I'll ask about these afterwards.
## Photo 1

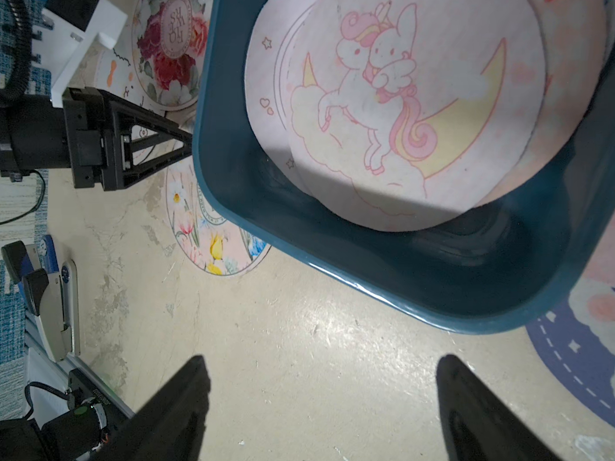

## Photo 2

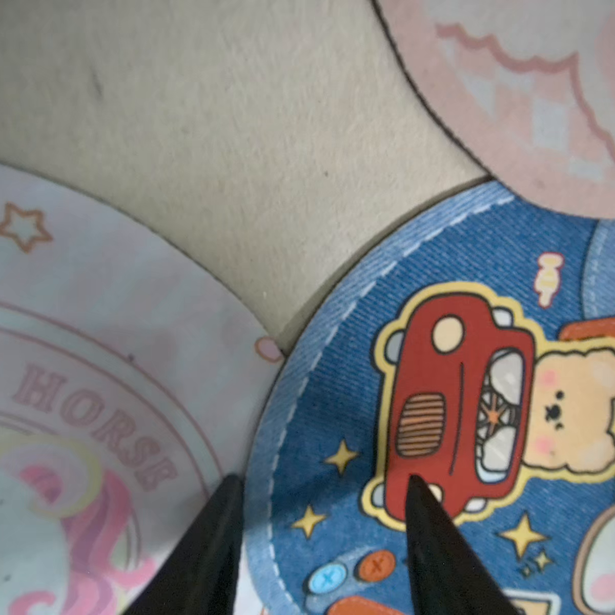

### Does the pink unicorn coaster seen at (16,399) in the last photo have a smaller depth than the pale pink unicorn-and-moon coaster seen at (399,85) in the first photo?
yes

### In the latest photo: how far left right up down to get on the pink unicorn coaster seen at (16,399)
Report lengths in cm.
left by 6.6 and up by 4.0

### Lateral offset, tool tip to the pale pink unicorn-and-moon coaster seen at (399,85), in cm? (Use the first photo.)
right by 5.0

